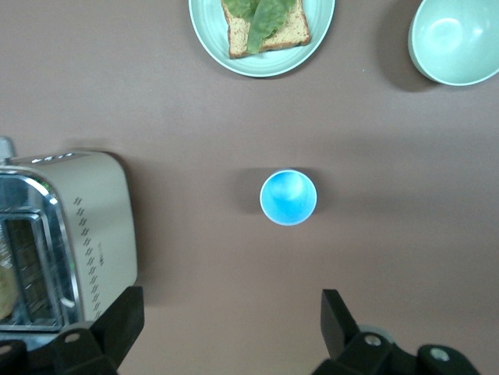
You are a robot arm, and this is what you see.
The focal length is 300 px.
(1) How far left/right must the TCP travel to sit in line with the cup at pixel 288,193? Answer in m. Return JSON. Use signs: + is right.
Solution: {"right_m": 0.069}
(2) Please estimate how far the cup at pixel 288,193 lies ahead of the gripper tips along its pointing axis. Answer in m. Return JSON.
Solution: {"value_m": 0.330}
